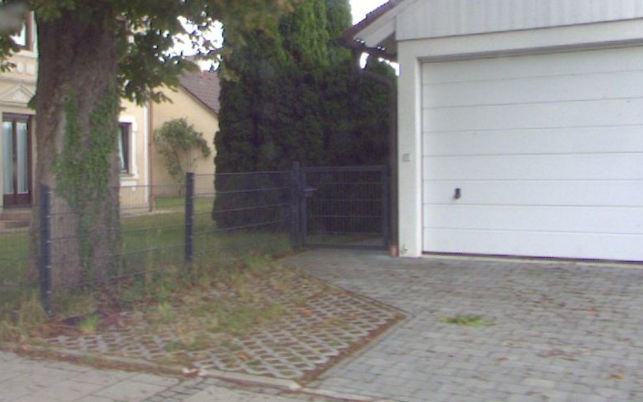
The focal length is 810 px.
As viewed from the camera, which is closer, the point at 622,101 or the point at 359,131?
the point at 622,101

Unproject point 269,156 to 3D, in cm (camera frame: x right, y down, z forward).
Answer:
(-94, -75, 1401)

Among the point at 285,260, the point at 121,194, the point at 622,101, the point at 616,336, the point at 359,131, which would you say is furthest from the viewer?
the point at 359,131

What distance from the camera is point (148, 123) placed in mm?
22401

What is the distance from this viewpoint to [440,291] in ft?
26.0

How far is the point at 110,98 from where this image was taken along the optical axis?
761 centimetres

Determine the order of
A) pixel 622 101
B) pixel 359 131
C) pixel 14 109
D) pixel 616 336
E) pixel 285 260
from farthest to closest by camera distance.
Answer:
pixel 14 109, pixel 359 131, pixel 285 260, pixel 622 101, pixel 616 336

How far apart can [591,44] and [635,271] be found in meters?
2.31

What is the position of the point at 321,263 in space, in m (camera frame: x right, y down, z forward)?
(-0.04, 0.70, 9.57)

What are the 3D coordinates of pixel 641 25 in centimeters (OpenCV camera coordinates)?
(323, -173, 882)

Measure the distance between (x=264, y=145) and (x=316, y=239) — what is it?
2393 mm

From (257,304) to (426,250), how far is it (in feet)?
10.5

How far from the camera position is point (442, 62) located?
32.1 ft

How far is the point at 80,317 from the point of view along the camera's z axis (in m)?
6.55

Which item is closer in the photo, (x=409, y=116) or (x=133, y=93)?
(x=133, y=93)

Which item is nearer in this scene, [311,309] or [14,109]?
[311,309]

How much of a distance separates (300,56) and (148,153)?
8807mm

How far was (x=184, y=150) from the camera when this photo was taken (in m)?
29.2

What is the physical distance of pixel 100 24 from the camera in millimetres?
7424

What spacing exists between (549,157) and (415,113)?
155 cm

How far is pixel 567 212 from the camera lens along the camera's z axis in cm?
933

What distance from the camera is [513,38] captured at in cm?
928

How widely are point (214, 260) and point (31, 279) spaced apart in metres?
2.08
